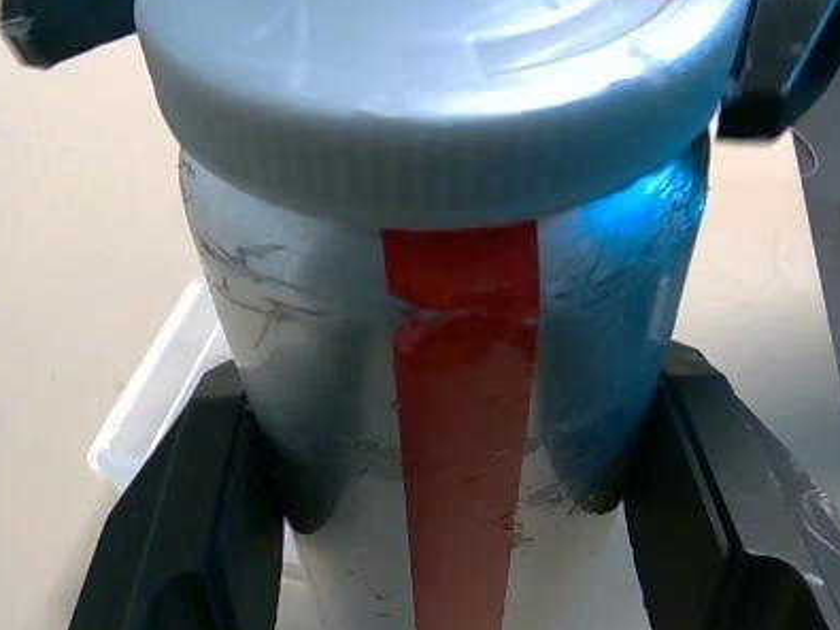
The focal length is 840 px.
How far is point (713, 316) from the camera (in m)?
0.335
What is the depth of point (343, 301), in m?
0.083
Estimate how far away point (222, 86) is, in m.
0.071
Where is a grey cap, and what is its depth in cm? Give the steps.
Position in the image: (430, 26)
Opposite edges: (139, 28), (741, 28)
Apparent size = 741 - 139 = 602 px
Physical size: about 5.5 cm
Distance = focal length * physical size / apparent size = 840 * 5.5 / 602 = 7.7 cm
